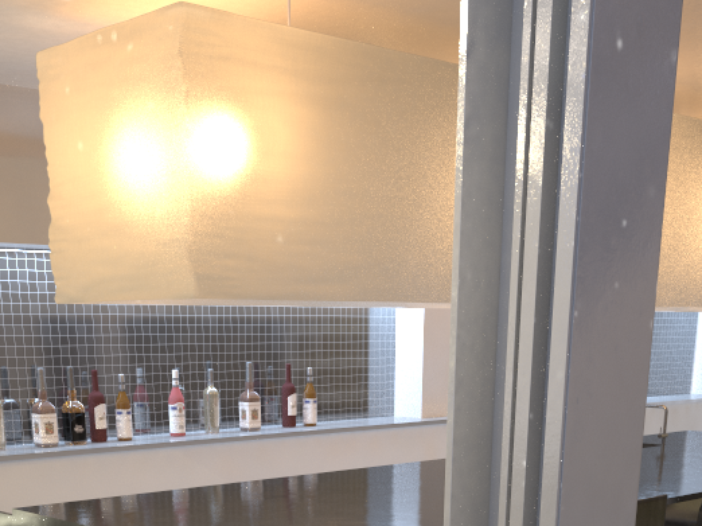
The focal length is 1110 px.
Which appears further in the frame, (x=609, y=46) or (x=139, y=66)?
(x=139, y=66)

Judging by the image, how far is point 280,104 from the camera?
6.80ft

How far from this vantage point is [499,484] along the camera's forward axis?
1.30 m

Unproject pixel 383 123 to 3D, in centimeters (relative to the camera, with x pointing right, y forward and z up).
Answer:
(6, 224, 23)

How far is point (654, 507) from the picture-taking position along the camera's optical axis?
2010 mm

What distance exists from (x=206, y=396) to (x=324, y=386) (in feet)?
1.78

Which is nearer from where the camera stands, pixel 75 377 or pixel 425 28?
pixel 425 28

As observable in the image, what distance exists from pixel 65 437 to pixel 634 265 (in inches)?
79.4

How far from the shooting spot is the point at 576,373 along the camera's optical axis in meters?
1.17

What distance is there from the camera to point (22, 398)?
294 centimetres

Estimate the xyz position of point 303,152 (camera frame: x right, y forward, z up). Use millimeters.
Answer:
(-82, 2101, 169)

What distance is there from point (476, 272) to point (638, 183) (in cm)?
18

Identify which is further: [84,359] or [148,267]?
[84,359]

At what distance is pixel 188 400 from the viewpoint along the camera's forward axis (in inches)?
130

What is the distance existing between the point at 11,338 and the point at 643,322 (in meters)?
2.05

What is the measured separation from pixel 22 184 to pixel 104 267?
845mm

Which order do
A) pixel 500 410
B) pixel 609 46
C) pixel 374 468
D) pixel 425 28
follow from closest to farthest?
pixel 609 46, pixel 500 410, pixel 425 28, pixel 374 468

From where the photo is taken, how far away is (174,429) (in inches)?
124

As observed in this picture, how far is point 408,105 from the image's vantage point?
7.50ft

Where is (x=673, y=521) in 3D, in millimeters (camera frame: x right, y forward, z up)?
(763, 2615, -571)

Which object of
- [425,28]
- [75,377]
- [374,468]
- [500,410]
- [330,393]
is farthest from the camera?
[330,393]

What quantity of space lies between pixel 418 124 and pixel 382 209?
0.57 ft

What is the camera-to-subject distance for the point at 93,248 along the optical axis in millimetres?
2127
